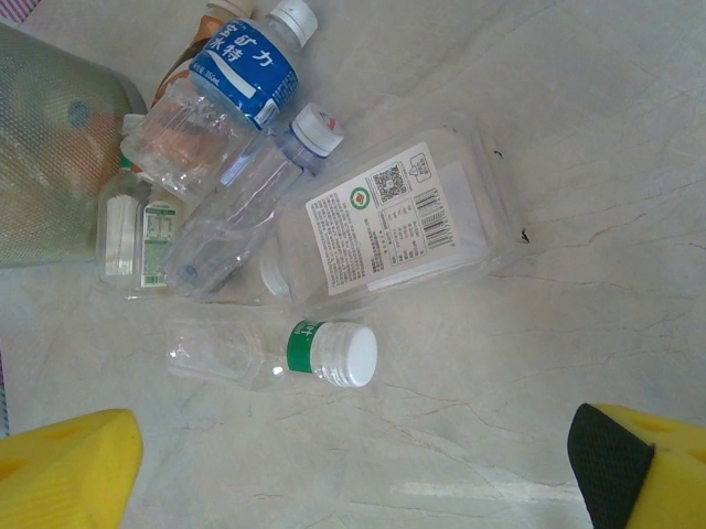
Which is closer: the spot at pixel (395, 42), the flat bottle at (386, 220)? the flat bottle at (386, 220)
Which is closer: the blue-label bottle at (226, 94), the spot at pixel (702, 360)? the spot at pixel (702, 360)
Which is closer: the spot at pixel (307, 356), the spot at pixel (675, 186)? the spot at pixel (675, 186)
Which is closer: the spot at pixel (135, 68), the spot at pixel (29, 175)? the spot at pixel (29, 175)
what's the real distance the spot at pixel (395, 42) to the blue-label bottle at (226, 94) about 11.7 cm
Tell me the distance from the viewpoint to the spot at pixel (86, 486). about 7.6 cm
